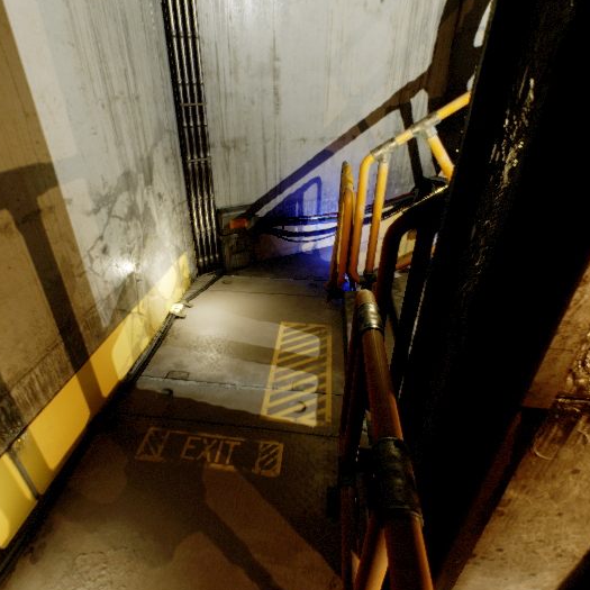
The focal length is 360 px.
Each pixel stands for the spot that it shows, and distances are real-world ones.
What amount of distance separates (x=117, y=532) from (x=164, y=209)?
9.29 ft

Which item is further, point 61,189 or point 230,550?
point 61,189

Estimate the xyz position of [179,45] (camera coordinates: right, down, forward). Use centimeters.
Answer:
(-116, -247, 352)

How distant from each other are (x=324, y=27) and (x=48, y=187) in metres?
3.74

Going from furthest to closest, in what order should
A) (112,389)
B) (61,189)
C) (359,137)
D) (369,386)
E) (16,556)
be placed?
(359,137)
(112,389)
(61,189)
(16,556)
(369,386)

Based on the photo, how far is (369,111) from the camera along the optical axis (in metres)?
5.05

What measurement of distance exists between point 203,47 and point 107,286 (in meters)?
2.73

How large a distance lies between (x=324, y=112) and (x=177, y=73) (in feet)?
6.32

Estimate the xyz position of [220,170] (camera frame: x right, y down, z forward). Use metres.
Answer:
(-0.92, -1.52, 4.35)

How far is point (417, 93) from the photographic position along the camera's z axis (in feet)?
17.5

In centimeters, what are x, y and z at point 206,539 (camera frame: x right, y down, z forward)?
(-50, 136, 195)

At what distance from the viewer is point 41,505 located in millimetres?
2016

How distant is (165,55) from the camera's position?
349cm

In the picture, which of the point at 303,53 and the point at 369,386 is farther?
the point at 303,53

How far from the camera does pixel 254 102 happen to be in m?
4.21

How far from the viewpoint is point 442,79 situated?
214 inches

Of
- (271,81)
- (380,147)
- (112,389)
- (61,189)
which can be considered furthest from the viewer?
(271,81)

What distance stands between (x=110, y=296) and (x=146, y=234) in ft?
2.60

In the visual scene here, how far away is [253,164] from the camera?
453 centimetres

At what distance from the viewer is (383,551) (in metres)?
1.01

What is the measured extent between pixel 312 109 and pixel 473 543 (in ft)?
15.3

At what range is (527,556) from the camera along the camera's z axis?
130cm

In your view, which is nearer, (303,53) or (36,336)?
(36,336)
